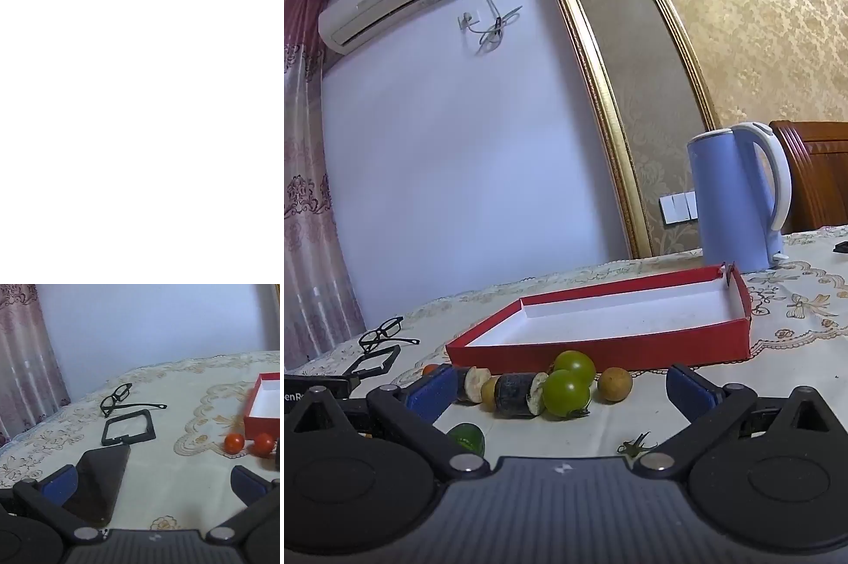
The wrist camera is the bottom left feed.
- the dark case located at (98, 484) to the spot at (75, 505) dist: 4.2 cm
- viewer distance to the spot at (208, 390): 48.6 cm
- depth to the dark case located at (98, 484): 27.9 cm
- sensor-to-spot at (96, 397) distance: 69.1 cm
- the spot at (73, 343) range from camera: 121.7 cm
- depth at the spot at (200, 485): 23.9 cm
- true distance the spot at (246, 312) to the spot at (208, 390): 66.5 cm
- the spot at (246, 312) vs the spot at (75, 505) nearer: the spot at (75, 505)
